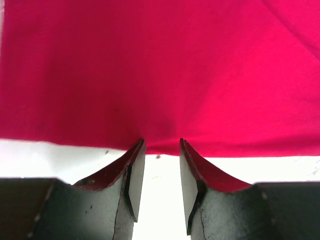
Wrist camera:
Q: how far are the fingertips from the red cloth at <160, 65>?
Answer: approx. 5.9 centimeters
